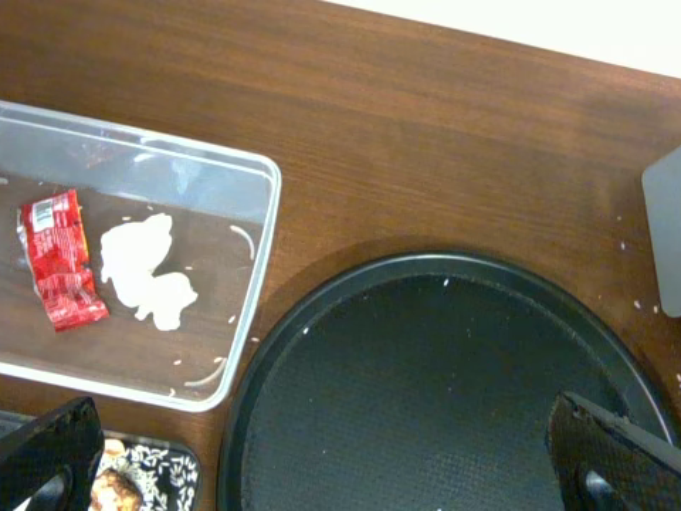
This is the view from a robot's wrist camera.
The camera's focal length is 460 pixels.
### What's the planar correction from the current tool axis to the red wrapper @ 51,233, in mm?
Move 237mm left and 83mm down.

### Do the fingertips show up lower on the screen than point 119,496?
No.

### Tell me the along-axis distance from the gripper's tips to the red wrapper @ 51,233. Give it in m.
0.289m more.

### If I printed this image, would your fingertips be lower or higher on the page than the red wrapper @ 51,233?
In the image, the fingertips appear lower than the red wrapper @ 51,233.

